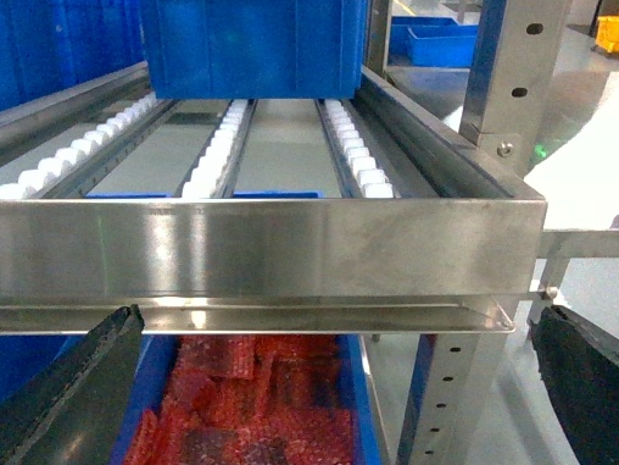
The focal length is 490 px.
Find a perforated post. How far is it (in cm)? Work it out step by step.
Position in the image: (509, 17)
Endpoints: (480, 18), (561, 41)
Size in pixels = sqrt((561 - 480)**2 + (41 - 18)**2) = 84 px
Real size ~ 6.4 cm
Depth = focal length * real size / size in pixels = 490 * 6.4 / 84 = 37.3 cm
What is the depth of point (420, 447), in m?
0.640
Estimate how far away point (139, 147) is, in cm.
71.5
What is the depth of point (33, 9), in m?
0.660
